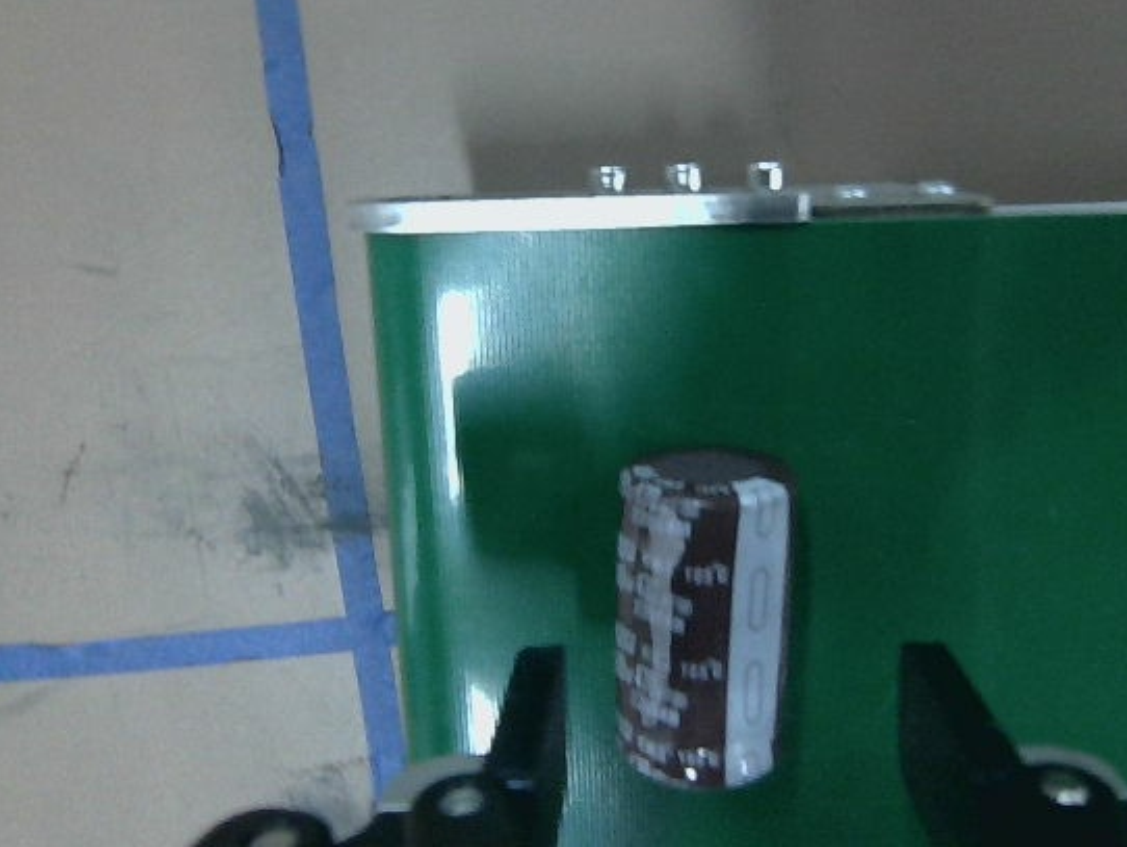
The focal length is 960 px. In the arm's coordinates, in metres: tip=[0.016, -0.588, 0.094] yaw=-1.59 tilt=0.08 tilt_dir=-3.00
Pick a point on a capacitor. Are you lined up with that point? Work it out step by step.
Capacitor: at (705, 523)
Spot straight below the gripper: (720, 647)
Offset right in the image ~ -0.003 m
Offset up in the image ~ 0.024 m
Image right, in the arm's axes = (cos(yaw), sin(yaw)) = (cos(-1.59), sin(-1.59)) = (-0.019, -1.000)
Image up, in the arm's axes = (-sin(yaw), cos(yaw)) = (1.000, -0.019)
Move = offset right * image right + offset up * image up = -0.003 * (-0.019, -1.000) + 0.024 * (1.000, -0.019) = (0.024, 0.003) m
New position = tip + move = (0.016, -0.588) + (0.024, 0.003) = (0.040, -0.585) m
Length of the move = sqrt(0.024**2 + 0.003**2) = 0.024 m
Lined up (within 0.02 m)? 0.024 >= 0.02, so no
